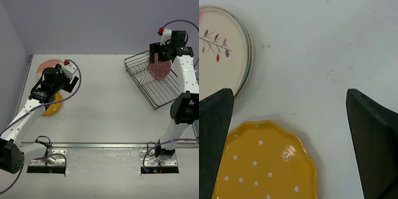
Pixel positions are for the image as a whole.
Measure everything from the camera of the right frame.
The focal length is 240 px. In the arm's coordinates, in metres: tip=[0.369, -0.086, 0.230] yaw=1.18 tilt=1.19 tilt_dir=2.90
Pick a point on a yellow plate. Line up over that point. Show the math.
Yellow plate: at (265, 173)
Going straight down, the gripper lands at: (344, 117)
Error right in the picture: about -0.126 m
Error up in the picture: about -0.084 m
Picture right, in the arm's axes = (cos(yaw), sin(yaw)) = (cos(1.18), sin(1.18)) = (0.381, 0.925)
Picture up, in the arm's axes = (-sin(yaw), cos(yaw)) = (-0.925, 0.381)
Move = error right * picture right + error up * picture up = -0.126 * (0.381, 0.925) + (-0.084) * (-0.925, 0.381) = (0.030, -0.149) m
New position = tip + move = (0.369, -0.086) + (0.030, -0.149) = (0.399, -0.235) m
Distance to move = sqrt(0.030^2 + (-0.149)^2) = 0.152 m
Lined up to begin with (within 0.02 m)? 0.152 >= 0.02, so no
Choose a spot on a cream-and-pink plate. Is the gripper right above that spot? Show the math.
Cream-and-pink plate: at (199, 55)
Going straight down, the gripper lands at: (344, 117)
Error right in the picture: about -0.249 m
Error up in the picture: about 0.115 m
Picture right, in the arm's axes = (cos(yaw), sin(yaw)) = (cos(1.18), sin(1.18)) = (0.381, 0.925)
Picture up, in the arm's axes = (-sin(yaw), cos(yaw)) = (-0.925, 0.381)
Move = error right * picture right + error up * picture up = -0.249 * (0.381, 0.925) + 0.115 * (-0.925, 0.381) = (-0.201, -0.187) m
New position = tip + move = (0.369, -0.086) + (-0.201, -0.187) = (0.168, -0.273) m
Distance to move = sqrt((-0.201)^2 + (-0.187)^2) = 0.275 m
Lined up (within 0.02 m)? 0.275 >= 0.02, so no
